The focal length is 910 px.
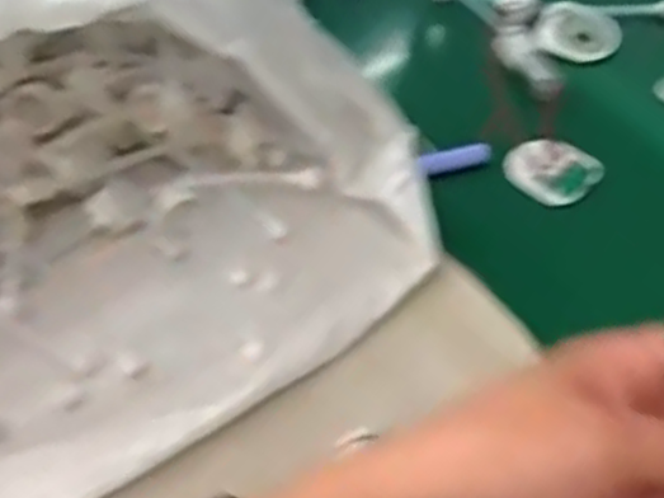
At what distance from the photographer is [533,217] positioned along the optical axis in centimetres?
64.4

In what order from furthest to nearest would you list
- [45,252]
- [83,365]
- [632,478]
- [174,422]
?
[45,252]
[83,365]
[174,422]
[632,478]

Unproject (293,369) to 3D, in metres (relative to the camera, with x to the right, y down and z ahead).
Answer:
(-0.020, 0.067, 0.515)

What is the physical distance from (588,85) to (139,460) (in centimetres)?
41.6

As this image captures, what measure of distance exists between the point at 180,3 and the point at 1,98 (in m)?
0.227

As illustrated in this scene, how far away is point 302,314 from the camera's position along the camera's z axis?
545mm

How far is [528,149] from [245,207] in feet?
0.647

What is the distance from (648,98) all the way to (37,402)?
0.469 metres

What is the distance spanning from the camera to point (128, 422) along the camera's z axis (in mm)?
508

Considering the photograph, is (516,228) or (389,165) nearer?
(389,165)

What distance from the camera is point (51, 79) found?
588 millimetres

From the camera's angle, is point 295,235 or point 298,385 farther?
point 295,235

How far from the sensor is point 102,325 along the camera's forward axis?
0.558m

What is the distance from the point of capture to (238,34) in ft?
1.437

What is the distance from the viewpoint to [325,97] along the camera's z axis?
19.37 inches

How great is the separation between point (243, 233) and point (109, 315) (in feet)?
0.301

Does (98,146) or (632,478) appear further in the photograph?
(98,146)

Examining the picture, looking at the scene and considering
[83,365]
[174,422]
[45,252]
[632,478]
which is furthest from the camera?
[45,252]

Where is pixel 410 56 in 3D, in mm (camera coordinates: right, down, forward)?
(71, -164, 804)

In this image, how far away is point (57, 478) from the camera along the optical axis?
480 mm

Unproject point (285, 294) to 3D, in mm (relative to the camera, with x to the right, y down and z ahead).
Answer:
(-26, 28, 566)

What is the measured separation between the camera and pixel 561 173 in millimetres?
613

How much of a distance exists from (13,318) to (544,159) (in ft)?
1.137
